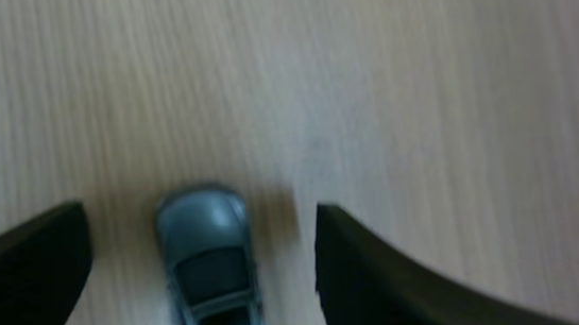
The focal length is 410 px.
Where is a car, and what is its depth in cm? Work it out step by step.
Pixel: (208, 266)
Edge pixels: (168, 284), (255, 268)
Apparent size = sqrt((255 - 168)^2 + (284 - 268)^2) = 88 px
Real size: about 2.3 cm
Distance from the camera = focal length * real size / apparent size = 410 * 2.3 / 88 = 10.7 cm
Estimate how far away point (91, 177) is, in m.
0.12
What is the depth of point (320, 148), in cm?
13.6
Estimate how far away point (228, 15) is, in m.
0.13
